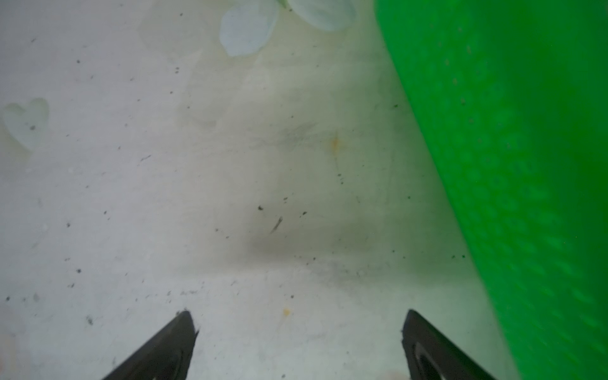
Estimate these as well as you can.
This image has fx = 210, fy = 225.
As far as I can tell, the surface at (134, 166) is 0.138m from the camera.
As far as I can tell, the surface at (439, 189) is 0.129m from the camera.
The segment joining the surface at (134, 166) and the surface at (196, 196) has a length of 0.046m.
